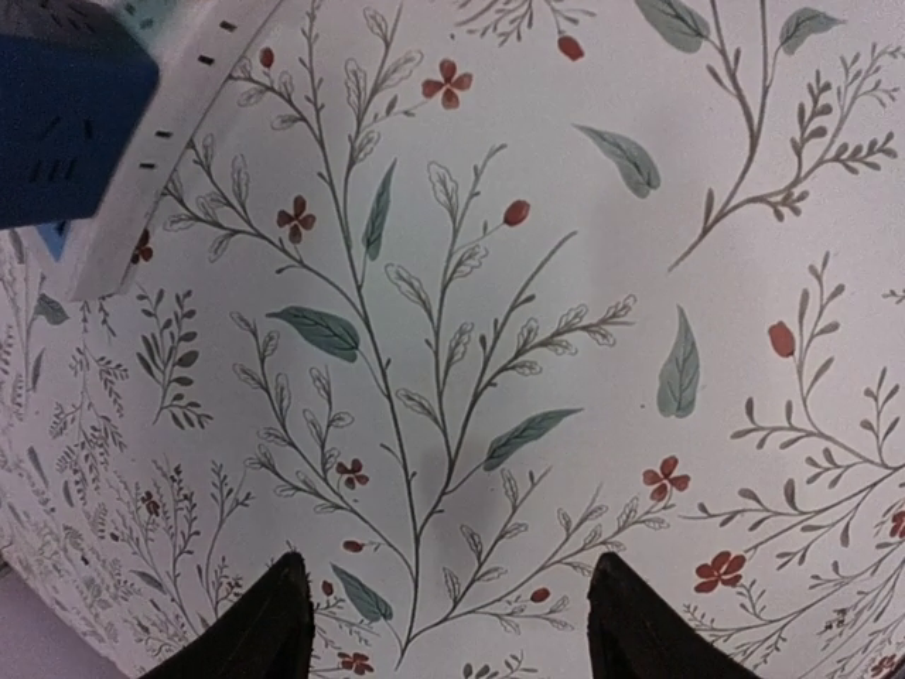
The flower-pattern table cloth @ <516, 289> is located 78 millimetres from the end effector's fingertips.
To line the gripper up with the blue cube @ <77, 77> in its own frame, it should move 94 millimetres left and 110 millimetres up.
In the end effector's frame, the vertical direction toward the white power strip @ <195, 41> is up.
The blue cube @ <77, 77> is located 150 millimetres from the end effector's fingertips.
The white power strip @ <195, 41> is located 161 millimetres from the end effector's fingertips.
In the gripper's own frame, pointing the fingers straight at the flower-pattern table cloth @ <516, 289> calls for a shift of 18 millimetres right and 42 millimetres up.
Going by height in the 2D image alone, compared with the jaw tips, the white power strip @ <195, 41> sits higher.
